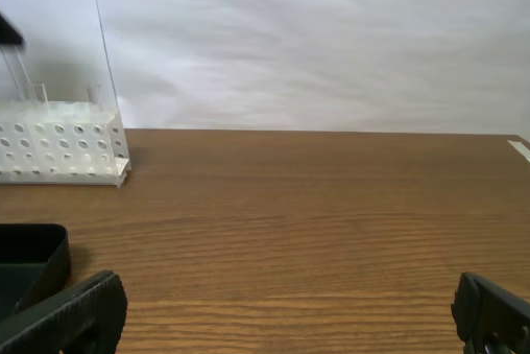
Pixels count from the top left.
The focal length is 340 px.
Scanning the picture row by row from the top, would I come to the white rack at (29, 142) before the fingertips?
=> Yes
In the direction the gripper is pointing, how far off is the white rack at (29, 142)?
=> Approx. 30.8 centimeters
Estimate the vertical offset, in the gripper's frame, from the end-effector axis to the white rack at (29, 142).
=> 7.2 centimeters down
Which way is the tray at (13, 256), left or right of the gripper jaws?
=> Left
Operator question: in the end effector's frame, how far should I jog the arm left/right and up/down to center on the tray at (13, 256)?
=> 26.2 centimeters left / 13.3 centimeters down
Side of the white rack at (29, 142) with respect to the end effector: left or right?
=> Left
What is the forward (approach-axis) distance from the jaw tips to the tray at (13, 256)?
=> Approx. 17.1 centimeters
